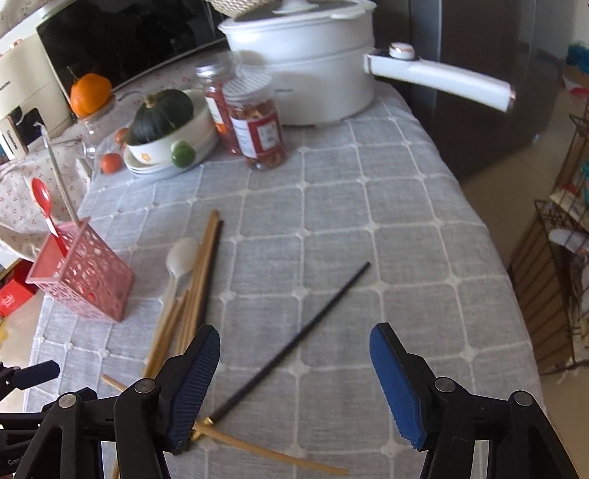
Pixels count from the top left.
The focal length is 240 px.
[request] Estimate depth: the surface at 180,170. Give it in meters. Number only.
[reply] 0.372
[request] How far back from the lens is the surface at 191,280 (meters)? Number only.
[reply] 0.275
[request] I'd like the distance from the camera to the surface at 372,454. Give it in meters. Number only.
[reply] 0.155
[request] quick q: the surface at 69,139 under 0.3 m from the cam?
[reply] No.
[request] Determine whether the surface at 219,291 is positioned at a distance of less than 0.2 m from the camera.
[reply] No.
[request] What's the camera depth reading for the surface at 497,70 (meters)? Number only.
[reply] 0.441
